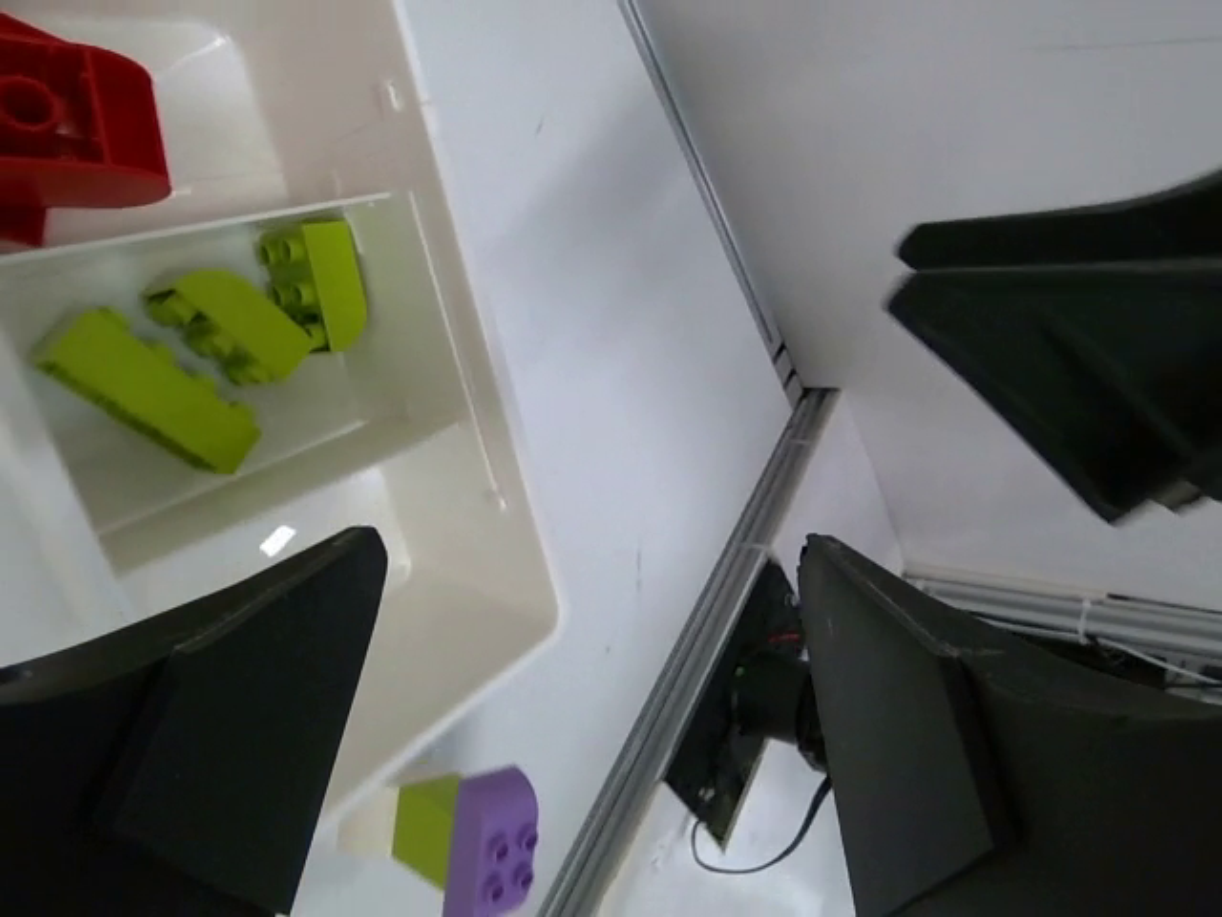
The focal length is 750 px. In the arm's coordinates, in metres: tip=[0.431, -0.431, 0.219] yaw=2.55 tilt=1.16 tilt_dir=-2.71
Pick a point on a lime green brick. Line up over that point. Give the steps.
Lime green brick: pixel (128, 377)
Going straight down, the gripper lands at: (266, 519)
Gap right in the image ≈ -0.031 m
Gap up in the image ≈ 0.044 m
Image right, in the arm's axes = (cos(yaw), sin(yaw)) = (cos(2.55), sin(2.55)) = (-0.830, 0.558)
Image up, in the arm's axes = (-sin(yaw), cos(yaw)) = (-0.558, -0.830)
Move = gap right × image right + gap up × image up = -0.031 × (-0.830, 0.558) + 0.044 × (-0.558, -0.830) = (0.001, -0.054) m
Goal = tip + move = (0.431, -0.431) + (0.001, -0.054) = (0.432, -0.485) m
Length of the move = √(0.001² + (-0.054)²) = 0.054 m
Lined up before the move (within 0.02 m)? 0.054 ≥ 0.02, so no
